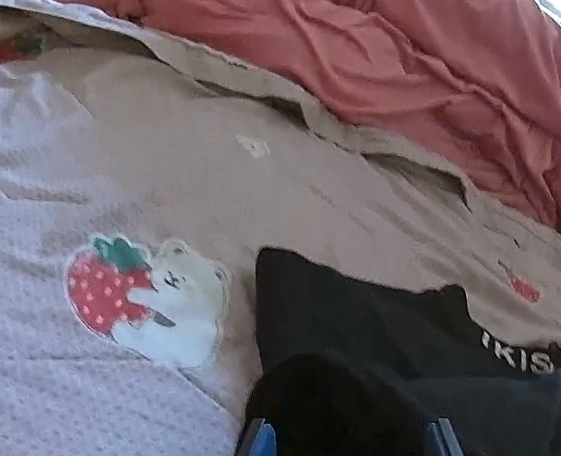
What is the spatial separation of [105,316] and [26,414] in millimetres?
68

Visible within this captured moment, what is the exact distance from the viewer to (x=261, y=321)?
23.7 centimetres

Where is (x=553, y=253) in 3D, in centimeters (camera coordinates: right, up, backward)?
(38.1, -2.2, -57.4)

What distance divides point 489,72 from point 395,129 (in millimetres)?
175

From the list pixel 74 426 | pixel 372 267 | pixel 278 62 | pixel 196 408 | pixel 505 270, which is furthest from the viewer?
pixel 278 62

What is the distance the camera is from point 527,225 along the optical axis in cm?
58.6

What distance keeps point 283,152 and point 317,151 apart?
0.175 feet

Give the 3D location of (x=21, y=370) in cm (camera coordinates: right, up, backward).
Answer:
(-10.8, -5.1, -16.2)

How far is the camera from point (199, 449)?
0.170m

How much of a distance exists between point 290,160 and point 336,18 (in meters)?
0.261

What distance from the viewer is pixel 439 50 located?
589 mm

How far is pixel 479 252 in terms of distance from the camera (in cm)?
46.6

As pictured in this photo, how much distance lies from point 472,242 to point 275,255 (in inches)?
11.72

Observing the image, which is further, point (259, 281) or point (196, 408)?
point (259, 281)

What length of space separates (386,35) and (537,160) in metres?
0.287

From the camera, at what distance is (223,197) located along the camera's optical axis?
0.336 m

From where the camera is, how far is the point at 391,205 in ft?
1.500

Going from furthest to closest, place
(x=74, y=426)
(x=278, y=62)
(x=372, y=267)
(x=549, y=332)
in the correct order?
(x=278, y=62) > (x=549, y=332) > (x=372, y=267) > (x=74, y=426)

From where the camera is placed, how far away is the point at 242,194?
1.150 ft

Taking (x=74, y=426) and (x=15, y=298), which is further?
(x=15, y=298)

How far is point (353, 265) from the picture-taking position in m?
0.339

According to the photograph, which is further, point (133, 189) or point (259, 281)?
point (133, 189)

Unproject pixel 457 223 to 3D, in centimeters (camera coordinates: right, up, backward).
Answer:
(20.3, 1.0, -51.3)
